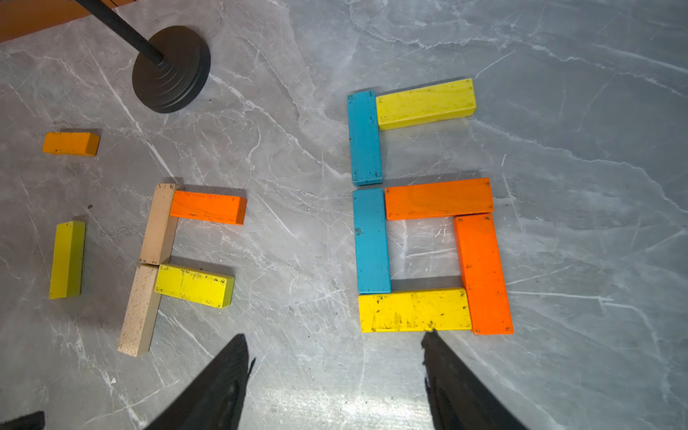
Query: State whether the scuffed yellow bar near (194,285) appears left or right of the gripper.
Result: Left.
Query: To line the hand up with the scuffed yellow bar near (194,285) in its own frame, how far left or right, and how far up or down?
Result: 6.1 in to the left and 3.8 in down.
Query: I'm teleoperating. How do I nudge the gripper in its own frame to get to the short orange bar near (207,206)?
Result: 5.8 in to the left, 1.2 in down and 7.2 in forward.
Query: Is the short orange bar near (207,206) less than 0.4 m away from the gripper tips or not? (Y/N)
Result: Y.
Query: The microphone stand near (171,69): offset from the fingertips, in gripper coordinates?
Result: 8.6 in to the left, 4.0 in up and 11.5 in forward.
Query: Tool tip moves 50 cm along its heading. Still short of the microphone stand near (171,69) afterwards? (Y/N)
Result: N.
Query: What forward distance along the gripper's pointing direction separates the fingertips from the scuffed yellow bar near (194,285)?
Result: Around 5.3 in.
